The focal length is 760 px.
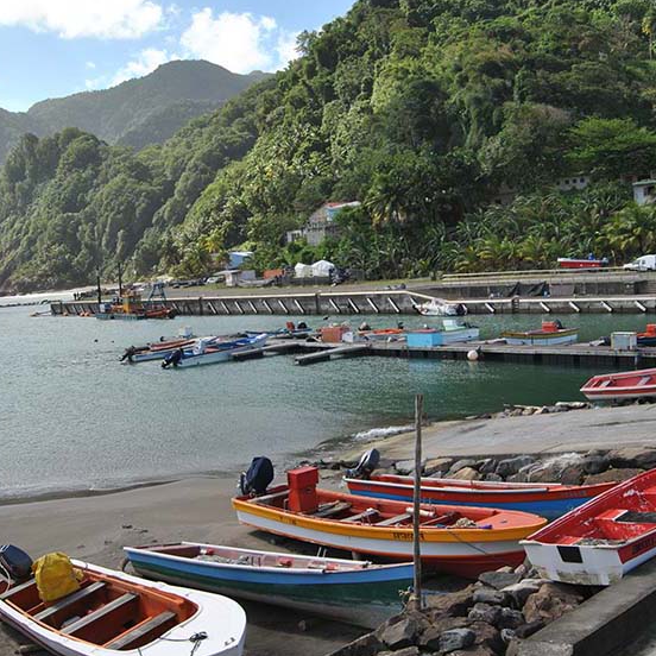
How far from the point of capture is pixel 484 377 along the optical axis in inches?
1401

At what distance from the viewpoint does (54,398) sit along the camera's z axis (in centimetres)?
4064

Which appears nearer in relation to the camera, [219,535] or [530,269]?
[219,535]

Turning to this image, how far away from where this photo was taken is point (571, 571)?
8.55 meters

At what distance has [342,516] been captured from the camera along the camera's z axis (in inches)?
533

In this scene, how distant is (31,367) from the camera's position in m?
55.3

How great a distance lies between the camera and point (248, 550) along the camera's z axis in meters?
12.3

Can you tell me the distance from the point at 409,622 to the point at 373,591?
283 cm

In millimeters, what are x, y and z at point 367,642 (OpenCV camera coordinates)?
(418, 3300, 7965)

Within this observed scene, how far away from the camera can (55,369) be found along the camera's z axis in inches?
2105

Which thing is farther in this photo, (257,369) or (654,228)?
(654,228)

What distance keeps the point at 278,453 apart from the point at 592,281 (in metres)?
45.4

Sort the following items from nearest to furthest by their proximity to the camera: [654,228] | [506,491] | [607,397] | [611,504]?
[611,504], [506,491], [607,397], [654,228]

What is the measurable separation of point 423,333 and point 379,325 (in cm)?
2048

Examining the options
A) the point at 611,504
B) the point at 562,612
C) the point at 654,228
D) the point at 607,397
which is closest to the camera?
the point at 562,612

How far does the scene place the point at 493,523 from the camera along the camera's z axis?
11.4 m

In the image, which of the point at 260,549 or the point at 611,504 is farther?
the point at 260,549

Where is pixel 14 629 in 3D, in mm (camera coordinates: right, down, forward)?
(-4826, 4644, 11697)

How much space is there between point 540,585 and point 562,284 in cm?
5851

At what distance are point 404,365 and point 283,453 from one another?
1810cm

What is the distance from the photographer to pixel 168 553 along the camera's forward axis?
1274cm

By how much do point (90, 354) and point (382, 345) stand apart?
1044 inches

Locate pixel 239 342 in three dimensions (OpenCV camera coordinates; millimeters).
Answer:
(-6029, 1018, 51777)
